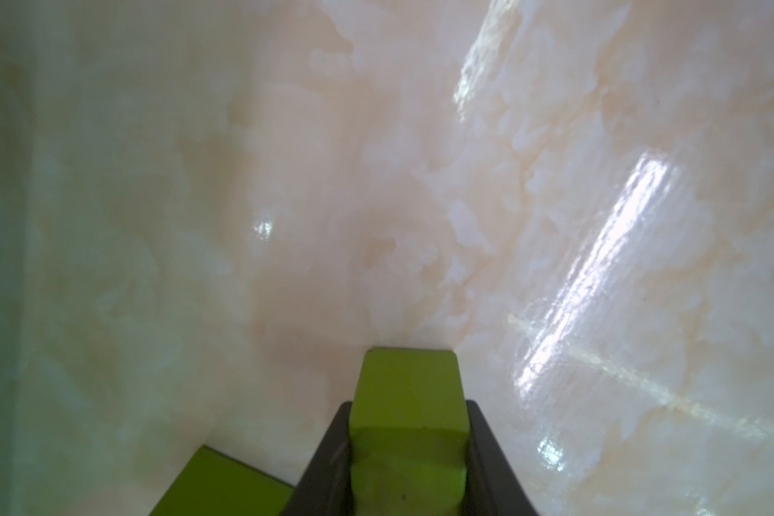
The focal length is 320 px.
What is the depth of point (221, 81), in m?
0.09
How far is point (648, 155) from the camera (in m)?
0.08
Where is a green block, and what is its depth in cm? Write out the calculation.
Pixel: (408, 412)
Opposite edges: (350, 436), (468, 436)
Apparent span = 468 - 350 = 118 px
True span ≈ 2.8 cm
Distance from the camera = focal length · true span / apparent span = 320 · 2.8 / 118 = 7.6 cm
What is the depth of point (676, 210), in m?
0.09
